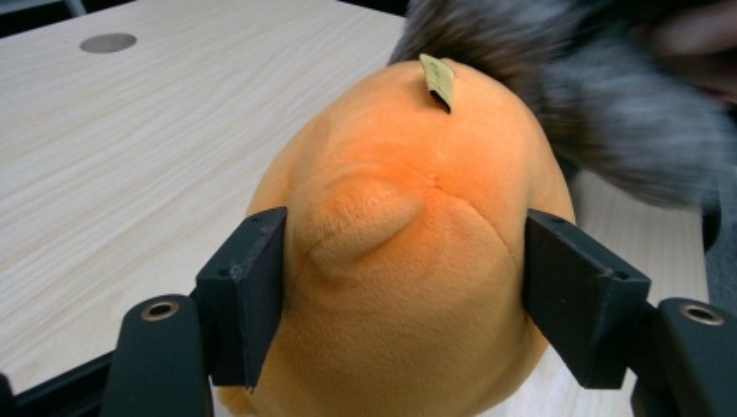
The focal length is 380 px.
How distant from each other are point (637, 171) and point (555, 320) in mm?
91

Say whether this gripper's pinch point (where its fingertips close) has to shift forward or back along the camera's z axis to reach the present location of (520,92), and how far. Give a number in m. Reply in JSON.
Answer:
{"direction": "forward", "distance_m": 0.029}

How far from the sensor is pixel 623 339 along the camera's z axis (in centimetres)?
6.8

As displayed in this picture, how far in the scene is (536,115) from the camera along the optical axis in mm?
146

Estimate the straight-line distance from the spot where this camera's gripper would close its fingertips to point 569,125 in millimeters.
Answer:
82

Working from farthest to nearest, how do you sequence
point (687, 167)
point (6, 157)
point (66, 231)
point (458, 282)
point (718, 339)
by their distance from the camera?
point (6, 157) > point (66, 231) > point (687, 167) > point (458, 282) > point (718, 339)

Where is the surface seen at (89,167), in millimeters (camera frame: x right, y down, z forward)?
(-181, -27, 243)

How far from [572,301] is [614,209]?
20.8cm

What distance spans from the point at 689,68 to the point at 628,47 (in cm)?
2.5

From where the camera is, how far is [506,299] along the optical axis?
0.08 m

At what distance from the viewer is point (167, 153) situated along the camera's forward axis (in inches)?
10.08

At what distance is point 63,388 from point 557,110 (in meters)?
0.16

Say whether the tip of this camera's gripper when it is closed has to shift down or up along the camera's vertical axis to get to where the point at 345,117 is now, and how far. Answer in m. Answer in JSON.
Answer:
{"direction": "up", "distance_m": 0.030}

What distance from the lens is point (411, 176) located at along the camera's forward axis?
80mm

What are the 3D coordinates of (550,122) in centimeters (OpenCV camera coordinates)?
(7.0, -3.3, 14.5)

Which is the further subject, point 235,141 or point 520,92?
point 235,141

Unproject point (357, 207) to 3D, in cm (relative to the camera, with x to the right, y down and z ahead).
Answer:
(-0.2, 0.0, 7.4)

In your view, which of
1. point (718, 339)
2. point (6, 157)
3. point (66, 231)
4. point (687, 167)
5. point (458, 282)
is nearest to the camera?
point (718, 339)

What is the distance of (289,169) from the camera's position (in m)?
0.10

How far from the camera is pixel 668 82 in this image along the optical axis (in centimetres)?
13.8

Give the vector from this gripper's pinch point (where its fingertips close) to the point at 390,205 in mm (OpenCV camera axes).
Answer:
(-5, -8, -38)

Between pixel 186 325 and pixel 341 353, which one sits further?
pixel 341 353

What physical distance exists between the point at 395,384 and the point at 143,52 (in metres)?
0.40

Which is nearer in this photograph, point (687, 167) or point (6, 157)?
point (687, 167)

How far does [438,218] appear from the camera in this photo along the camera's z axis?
0.256 feet

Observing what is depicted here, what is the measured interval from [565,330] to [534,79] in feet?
0.33

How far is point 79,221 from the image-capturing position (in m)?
0.21
